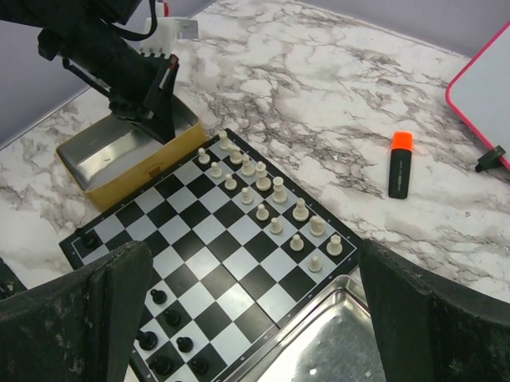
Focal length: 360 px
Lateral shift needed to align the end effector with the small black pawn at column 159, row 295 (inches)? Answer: 4.5in left
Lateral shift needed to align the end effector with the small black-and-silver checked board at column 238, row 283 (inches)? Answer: 1.0in left
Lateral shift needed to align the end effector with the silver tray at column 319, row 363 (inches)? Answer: 2.4in right
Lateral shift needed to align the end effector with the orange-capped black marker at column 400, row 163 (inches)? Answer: 7.3in right
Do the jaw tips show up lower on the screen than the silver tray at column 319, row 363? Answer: no
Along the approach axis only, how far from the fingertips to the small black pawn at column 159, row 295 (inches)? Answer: 3.9in
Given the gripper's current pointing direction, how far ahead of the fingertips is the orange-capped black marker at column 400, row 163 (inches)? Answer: 10.6in
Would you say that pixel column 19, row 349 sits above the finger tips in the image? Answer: no
